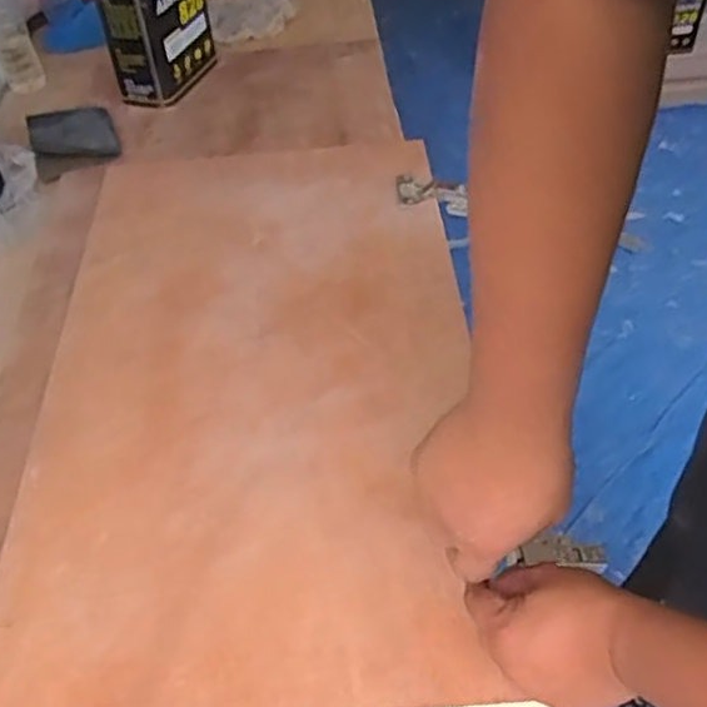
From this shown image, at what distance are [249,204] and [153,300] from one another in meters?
0.192

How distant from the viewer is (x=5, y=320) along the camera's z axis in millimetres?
866

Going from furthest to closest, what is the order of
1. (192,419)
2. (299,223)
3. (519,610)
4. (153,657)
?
1. (299,223)
2. (192,419)
3. (153,657)
4. (519,610)

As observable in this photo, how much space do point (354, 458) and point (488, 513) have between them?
0.219 meters

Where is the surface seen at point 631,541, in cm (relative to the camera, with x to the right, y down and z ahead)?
(48.0, 32.5, 135.1)

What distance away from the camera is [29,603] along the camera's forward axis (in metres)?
0.579

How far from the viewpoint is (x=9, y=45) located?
121.4 centimetres

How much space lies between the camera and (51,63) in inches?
51.92

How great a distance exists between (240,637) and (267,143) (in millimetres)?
692

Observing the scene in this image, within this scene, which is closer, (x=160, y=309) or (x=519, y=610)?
(x=519, y=610)

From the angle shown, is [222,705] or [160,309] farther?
[160,309]

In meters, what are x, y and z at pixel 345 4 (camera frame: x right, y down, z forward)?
(-0.014, -0.601, 1.401)

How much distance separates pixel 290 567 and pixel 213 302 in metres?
0.326

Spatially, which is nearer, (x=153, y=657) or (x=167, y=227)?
(x=153, y=657)

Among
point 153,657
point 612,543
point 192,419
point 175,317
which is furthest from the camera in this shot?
point 612,543

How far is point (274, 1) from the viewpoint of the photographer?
139.4 centimetres

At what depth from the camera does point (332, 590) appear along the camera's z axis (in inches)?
22.88

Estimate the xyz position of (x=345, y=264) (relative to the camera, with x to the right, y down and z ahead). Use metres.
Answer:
(-0.008, -0.094, 0.852)

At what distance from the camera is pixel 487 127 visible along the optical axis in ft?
1.197

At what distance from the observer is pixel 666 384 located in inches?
60.28

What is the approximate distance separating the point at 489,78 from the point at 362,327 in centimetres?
43.9

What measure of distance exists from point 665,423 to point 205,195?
3.172ft

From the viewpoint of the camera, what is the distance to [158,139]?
1.099 meters
